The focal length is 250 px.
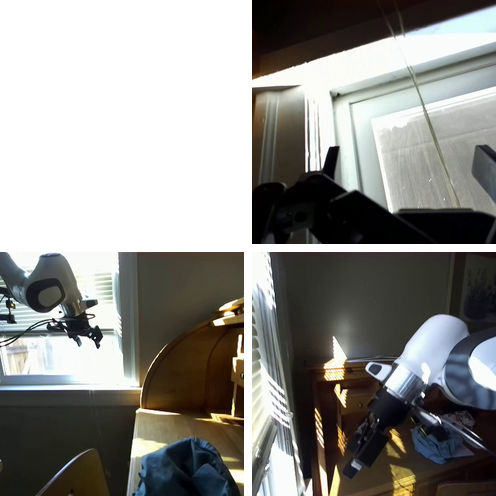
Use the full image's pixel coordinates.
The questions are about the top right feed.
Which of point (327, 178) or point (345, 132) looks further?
point (345, 132)

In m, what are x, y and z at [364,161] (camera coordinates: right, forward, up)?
(-0.014, 0.356, -0.057)

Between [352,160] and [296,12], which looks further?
[296,12]

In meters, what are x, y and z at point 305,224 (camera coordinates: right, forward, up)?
(-0.032, 0.114, -0.048)

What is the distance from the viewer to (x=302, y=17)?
0.444 m

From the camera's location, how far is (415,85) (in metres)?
0.399

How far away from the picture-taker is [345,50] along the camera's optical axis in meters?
0.345

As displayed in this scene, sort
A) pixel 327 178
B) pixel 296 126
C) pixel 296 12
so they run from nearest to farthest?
pixel 327 178 < pixel 296 126 < pixel 296 12

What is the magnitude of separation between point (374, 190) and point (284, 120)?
16.2cm

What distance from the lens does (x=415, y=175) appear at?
1.096 ft

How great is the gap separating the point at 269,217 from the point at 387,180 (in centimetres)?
25.7

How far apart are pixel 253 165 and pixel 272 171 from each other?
0.029 metres

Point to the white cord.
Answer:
[428, 120]

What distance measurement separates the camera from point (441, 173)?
0.329 m

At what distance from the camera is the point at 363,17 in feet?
1.346

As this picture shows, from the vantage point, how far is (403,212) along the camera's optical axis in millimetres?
98

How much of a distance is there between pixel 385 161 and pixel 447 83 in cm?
15.7

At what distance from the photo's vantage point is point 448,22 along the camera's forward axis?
33.4 cm

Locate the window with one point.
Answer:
(415,159)
